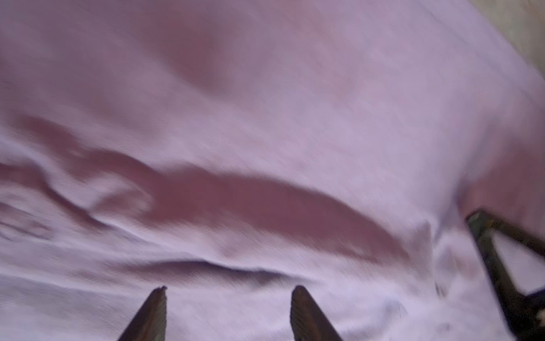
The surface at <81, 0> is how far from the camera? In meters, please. 0.108m
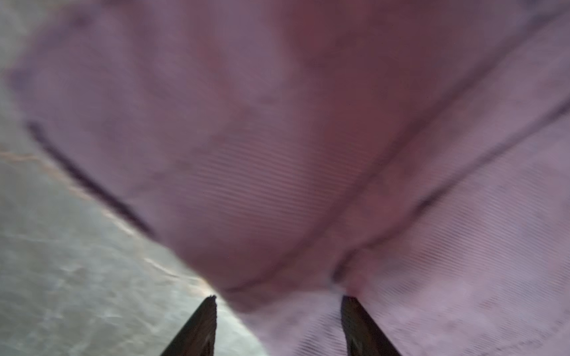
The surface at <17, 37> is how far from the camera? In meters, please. 0.067m
